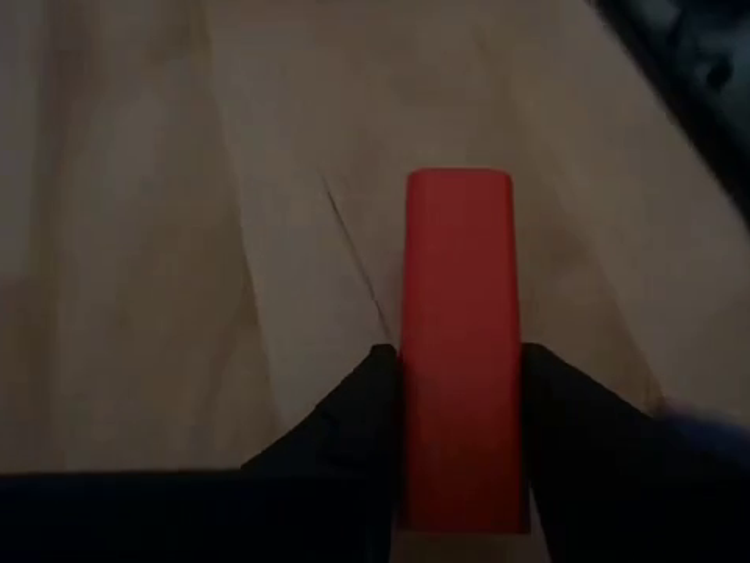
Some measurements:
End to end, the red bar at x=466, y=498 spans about 3 inches.
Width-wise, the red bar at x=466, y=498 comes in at 1 inch.
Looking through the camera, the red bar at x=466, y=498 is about 3 inches away.
